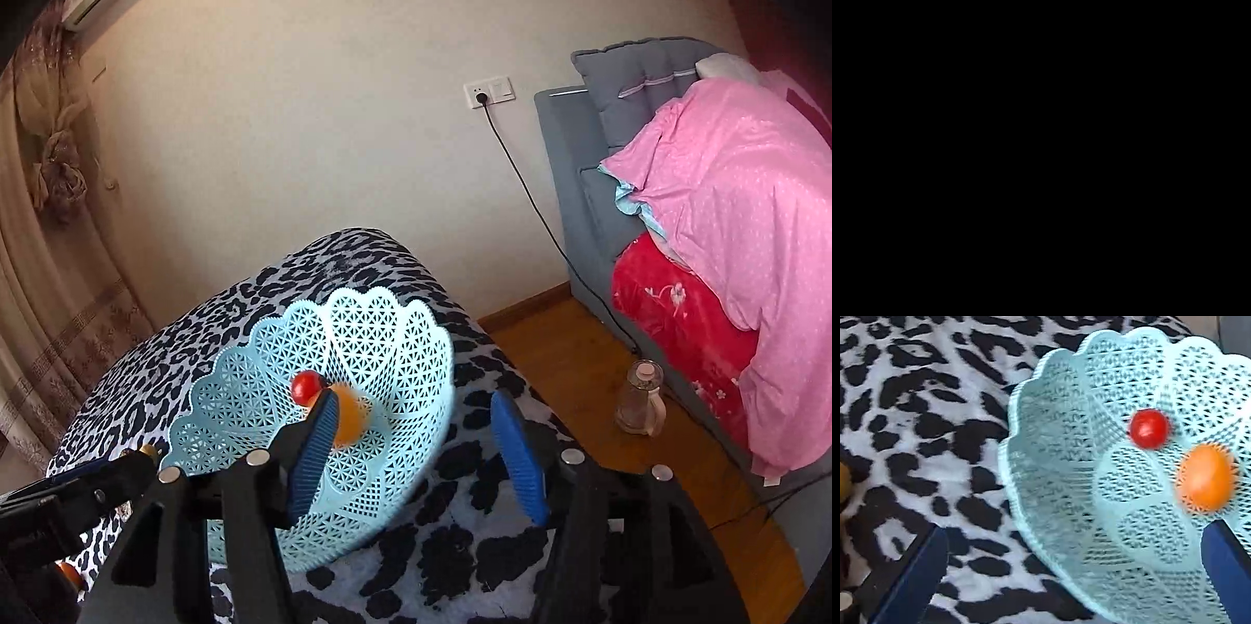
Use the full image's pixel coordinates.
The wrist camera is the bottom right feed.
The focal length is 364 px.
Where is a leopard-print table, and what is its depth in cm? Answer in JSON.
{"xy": [872, 344], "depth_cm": 28.8}
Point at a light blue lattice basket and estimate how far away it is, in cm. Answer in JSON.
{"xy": [1079, 415], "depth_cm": 24.7}
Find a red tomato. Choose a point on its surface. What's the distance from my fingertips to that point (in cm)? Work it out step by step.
Where the fingertips would meet: at (1073, 521), depth: about 13.1 cm
Red tomato: at (1149, 430), depth: about 24.4 cm
Forward = object depth - fingertip depth = 24.4 - 13.1 = 11.3 cm
Right of the fingertips: about 5.2 cm
Down from the fingertips: about -3.3 cm
Straight-line distance = sqrt(forward^2 + right^2 + down^2) = sqrt(11.3^2 + 5.2^2 + (-3.3)^2) = 12.9 cm
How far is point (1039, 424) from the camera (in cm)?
21.7
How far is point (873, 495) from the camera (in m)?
0.203
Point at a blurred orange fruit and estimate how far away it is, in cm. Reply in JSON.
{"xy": [1205, 486], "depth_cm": 21.6}
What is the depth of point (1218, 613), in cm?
15.8
